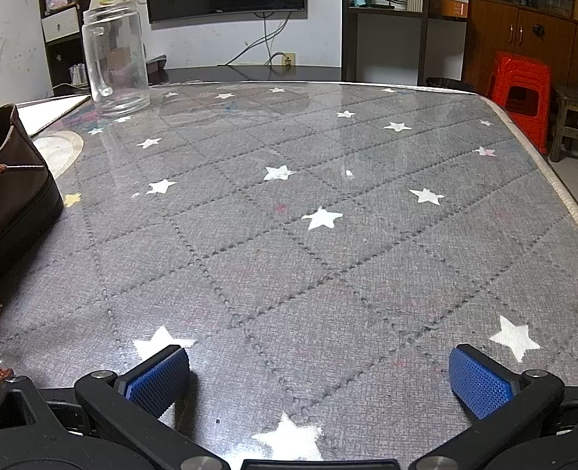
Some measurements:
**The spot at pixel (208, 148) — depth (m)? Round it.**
Roughly 0.33 m.

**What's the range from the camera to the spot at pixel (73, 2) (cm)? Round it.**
The depth is 195 cm.

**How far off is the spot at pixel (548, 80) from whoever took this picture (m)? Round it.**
That's 1.55 m.

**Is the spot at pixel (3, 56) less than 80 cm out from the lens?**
No.

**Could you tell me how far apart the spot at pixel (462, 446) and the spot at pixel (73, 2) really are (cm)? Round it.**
It's about 279 cm.

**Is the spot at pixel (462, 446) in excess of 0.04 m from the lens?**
Yes.

